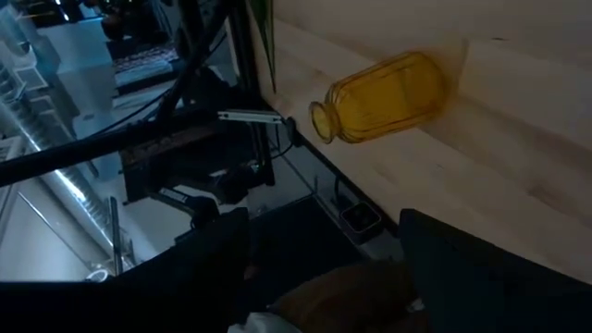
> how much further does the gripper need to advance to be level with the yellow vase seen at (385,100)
~5.8 in
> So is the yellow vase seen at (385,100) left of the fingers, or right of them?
right
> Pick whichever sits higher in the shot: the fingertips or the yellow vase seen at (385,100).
the yellow vase seen at (385,100)
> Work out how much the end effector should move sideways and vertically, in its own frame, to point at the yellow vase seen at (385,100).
2.3 in to the right, 0.8 in up
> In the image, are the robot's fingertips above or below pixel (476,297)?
above
